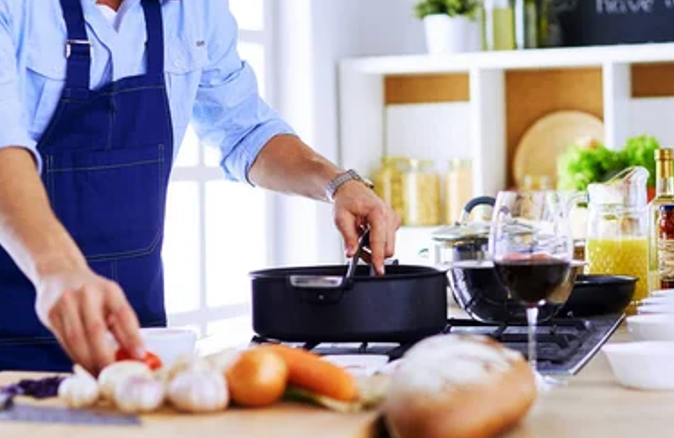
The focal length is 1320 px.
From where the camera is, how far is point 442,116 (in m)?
5.12

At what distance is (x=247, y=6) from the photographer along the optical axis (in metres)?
4.59

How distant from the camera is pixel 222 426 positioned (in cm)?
124

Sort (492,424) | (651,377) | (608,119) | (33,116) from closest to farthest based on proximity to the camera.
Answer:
(492,424) → (651,377) → (33,116) → (608,119)

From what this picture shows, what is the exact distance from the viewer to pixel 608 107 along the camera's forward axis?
4.65 metres

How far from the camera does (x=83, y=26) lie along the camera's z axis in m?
2.15

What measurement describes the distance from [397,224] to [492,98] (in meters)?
2.75

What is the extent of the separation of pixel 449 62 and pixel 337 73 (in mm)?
416

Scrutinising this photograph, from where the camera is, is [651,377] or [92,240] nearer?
[651,377]

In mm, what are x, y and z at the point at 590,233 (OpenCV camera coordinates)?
(445, 25, 2321)

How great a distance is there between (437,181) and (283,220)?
626 millimetres

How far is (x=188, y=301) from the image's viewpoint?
4.18 m

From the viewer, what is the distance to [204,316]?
4231mm

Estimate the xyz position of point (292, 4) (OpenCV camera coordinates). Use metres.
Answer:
(-0.16, -0.76, 4.68)

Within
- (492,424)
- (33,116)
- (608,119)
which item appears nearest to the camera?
(492,424)

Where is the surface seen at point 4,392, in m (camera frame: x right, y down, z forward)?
(-0.36, 0.19, 1.43)

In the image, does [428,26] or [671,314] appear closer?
[671,314]

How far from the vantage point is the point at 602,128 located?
4.93m

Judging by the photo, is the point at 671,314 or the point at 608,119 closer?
the point at 671,314

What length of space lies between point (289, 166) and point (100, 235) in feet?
1.62

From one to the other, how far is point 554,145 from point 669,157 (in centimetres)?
268

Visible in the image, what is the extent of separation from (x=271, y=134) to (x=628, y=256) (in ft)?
2.46

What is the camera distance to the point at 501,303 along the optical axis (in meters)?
1.89
